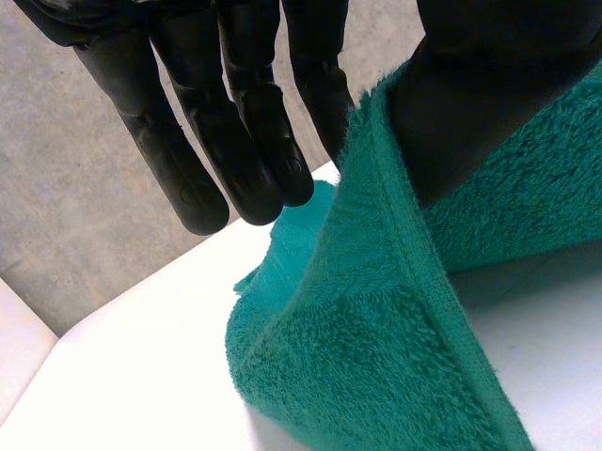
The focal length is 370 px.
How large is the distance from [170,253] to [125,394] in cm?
35.5

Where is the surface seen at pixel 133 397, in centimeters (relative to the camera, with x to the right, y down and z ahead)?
(-15.0, 15.0, 32.5)

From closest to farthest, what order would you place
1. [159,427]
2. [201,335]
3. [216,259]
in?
1. [159,427]
2. [201,335]
3. [216,259]

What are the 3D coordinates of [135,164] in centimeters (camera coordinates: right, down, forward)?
(-28.1, -10.8, 62.3)

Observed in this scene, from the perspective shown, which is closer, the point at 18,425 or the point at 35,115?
the point at 18,425

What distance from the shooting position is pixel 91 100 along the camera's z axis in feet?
1.920

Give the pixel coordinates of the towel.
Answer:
(376, 357)

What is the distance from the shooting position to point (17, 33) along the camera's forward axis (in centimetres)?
54.0

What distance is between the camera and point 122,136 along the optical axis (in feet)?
1.998

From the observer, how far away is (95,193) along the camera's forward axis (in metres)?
0.612

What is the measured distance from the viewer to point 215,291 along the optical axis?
451 millimetres

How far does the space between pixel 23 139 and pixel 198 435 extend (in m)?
0.558

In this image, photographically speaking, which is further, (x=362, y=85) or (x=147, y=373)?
(x=362, y=85)

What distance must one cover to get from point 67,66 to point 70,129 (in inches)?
3.74

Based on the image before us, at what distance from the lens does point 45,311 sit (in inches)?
24.27

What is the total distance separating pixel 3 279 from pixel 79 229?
139 mm

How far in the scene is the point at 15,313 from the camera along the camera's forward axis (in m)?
0.560

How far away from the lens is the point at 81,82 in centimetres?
57.6
